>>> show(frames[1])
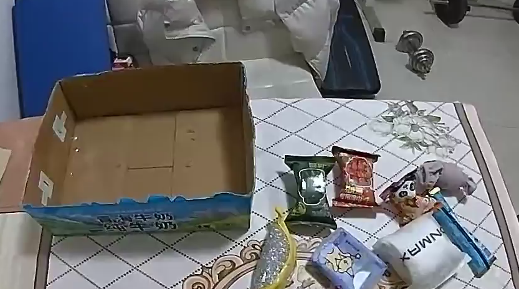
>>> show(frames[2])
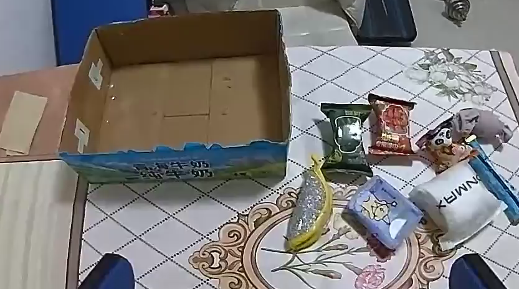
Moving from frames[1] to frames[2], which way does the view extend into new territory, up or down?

down

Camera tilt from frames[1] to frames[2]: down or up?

down

